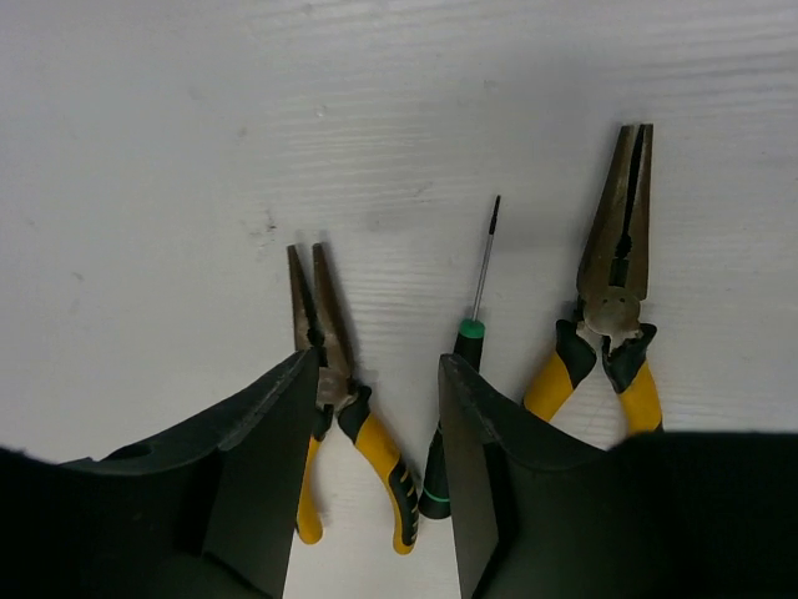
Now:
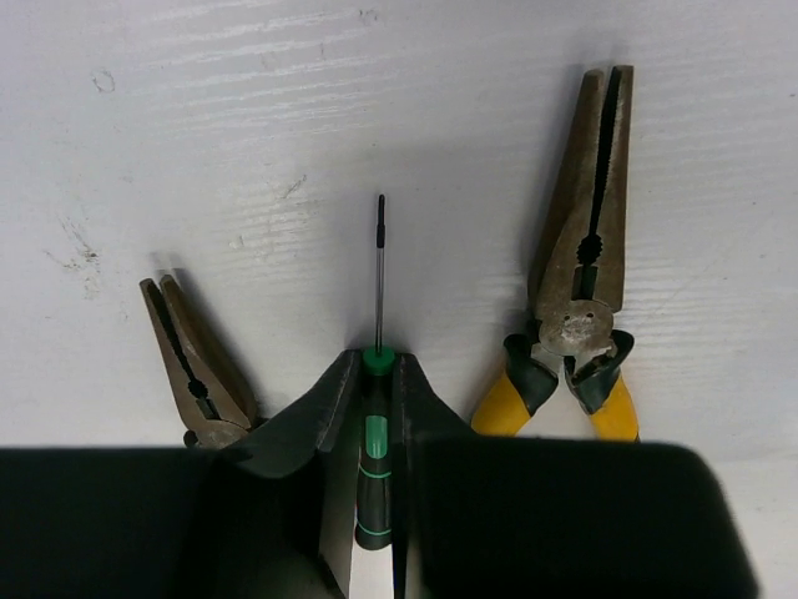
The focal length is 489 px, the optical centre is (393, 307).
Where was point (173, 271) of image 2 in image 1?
[323, 244]
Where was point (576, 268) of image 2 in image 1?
[613, 260]
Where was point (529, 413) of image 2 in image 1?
[572, 386]
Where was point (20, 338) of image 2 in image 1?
[198, 289]
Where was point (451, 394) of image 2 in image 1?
[510, 374]
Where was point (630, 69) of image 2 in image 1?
[651, 125]
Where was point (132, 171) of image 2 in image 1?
[319, 170]
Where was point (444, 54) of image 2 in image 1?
[532, 110]
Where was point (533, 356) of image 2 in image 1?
[577, 332]
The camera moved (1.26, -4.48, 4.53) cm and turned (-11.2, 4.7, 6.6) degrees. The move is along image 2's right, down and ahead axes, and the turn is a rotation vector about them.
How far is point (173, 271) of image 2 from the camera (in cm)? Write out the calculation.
Same point in image 1: (323, 244)
Lens distortion: small
Without the rotation = (323, 244) rotated by (11.2, -4.7, -6.6) degrees = (264, 153)
Shift in y = 153 − 271 = -118 px
Pixels from centre = 153 − 307 = -154 px
Depth = (focal length × move down − pixels from centre × move ahead) ÷ shift = (489 × (-4.48) − (-154) × 4.53) ÷ (-118) = (-2190.72 − (-697.62)) ÷ (-118) = -1493.1 ÷ (-118) = 12.7 cm
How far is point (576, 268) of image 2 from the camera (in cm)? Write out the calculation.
Same point in image 1: (613, 260)
Lens distortion: small
Without the rotation = (613, 260) rotated by (11.2, -4.7, -6.6) degrees = (562, 140)
Shift in y = 140 − 268 = -128 px
Pixels from centre = 140 − 307 = -167 px
Depth = (focal length × move down − pixels from centre × move ahead) ÷ shift = (489 × (-4.48) − (-167) × 4.53) ÷ (-128) = (-2190.72 − (-756.51)) ÷ (-128) = -1434.21 ÷ (-128) = 11.2 cm
